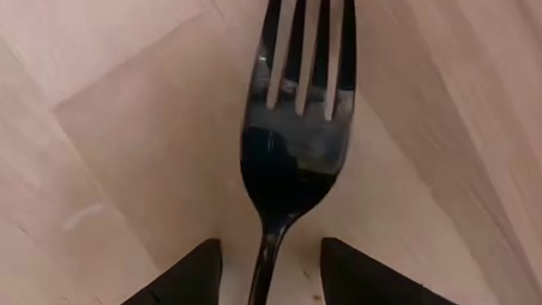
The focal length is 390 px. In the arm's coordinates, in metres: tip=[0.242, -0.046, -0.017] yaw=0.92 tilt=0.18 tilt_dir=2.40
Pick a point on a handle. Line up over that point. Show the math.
Handle: at (270, 233)
Going straight down, the gripper lands at: (274, 251)
Error right in the image: about -0.002 m
Error up in the image: about 0.008 m
Image right, in the arm's axes = (cos(yaw), sin(yaw)) = (cos(0.92), sin(0.92)) = (0.606, 0.796)
Image up, in the arm's axes = (-sin(yaw), cos(yaw)) = (-0.796, 0.606)
Move = error right * image right + error up * image up = -0.002 * (0.606, 0.796) + 0.008 * (-0.796, 0.606) = (-0.008, 0.003) m
New position = tip + move = (0.242, -0.046) + (-0.008, 0.003) = (0.234, -0.043) m
Distance to move = sqrt((-0.008)^2 + 0.003^2) = 0.009 m
Lined up before the move (within 0.02 m)? 0.009 < 0.02, so yes
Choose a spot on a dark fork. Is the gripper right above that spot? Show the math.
Dark fork: at (294, 143)
Going straight down, the gripper lands at: (274, 251)
Error right in the image: about 0.003 m
Error up in the image: about 0.031 m
Image right, in the arm's axes = (cos(yaw), sin(yaw)) = (cos(0.92), sin(0.92)) = (0.606, 0.796)
Image up, in the arm's axes = (-sin(yaw), cos(yaw)) = (-0.796, 0.606)
Move = error right * image right + error up * image up = 0.003 * (0.606, 0.796) + 0.031 * (-0.796, 0.606) = (-0.023, 0.021) m
New position = tip + move = (0.242, -0.046) + (-0.023, 0.021) = (0.219, -0.025) m
Distance to move = sqrt((-0.023)^2 + 0.021^2) = 0.031 m
Lined up (within 0.02 m)? 0.031 >= 0.02, so no
